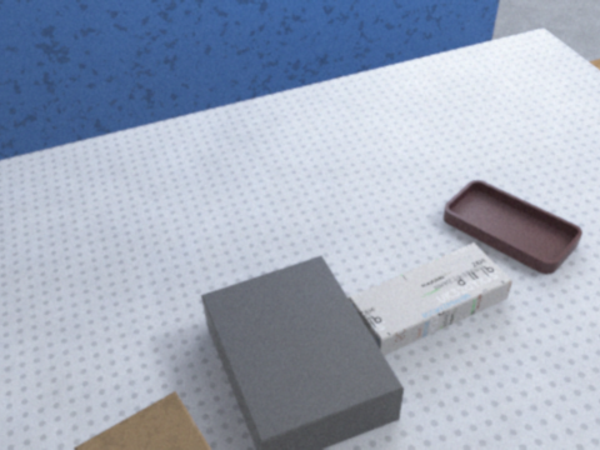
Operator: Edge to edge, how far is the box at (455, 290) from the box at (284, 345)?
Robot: 0.6 cm.
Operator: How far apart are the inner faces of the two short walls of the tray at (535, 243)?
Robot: 7.3 cm.
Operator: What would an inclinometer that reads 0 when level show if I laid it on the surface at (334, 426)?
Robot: 90 degrees.
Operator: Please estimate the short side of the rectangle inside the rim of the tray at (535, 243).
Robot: 3.6 cm.
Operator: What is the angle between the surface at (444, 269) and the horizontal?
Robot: 0 degrees.
